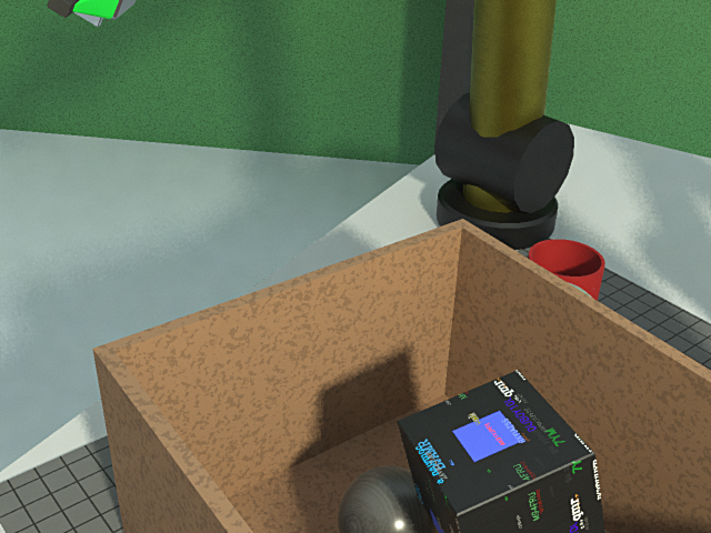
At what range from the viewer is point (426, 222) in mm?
1027

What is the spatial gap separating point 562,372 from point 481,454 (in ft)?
0.576

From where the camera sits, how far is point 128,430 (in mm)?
514

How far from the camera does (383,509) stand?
0.529m

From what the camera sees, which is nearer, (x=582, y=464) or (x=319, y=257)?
(x=582, y=464)

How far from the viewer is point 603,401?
594 millimetres

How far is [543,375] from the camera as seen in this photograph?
63.8 cm

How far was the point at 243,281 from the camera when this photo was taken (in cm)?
226.9

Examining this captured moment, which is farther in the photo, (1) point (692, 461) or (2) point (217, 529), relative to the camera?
(1) point (692, 461)

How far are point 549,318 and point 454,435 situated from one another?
0.165 m

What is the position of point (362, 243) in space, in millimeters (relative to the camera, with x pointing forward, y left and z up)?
(981, -8, 26)

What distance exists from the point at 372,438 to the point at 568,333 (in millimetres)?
193

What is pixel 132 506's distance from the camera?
565 millimetres

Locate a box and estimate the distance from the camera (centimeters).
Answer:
[502,463], 45.7 centimeters

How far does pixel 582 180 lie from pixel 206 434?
0.703 meters

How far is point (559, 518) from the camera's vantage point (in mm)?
461

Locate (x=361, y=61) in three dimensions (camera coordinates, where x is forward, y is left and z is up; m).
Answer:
(2.739, -0.019, 0.648)

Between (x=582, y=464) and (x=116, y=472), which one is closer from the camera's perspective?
(x=582, y=464)
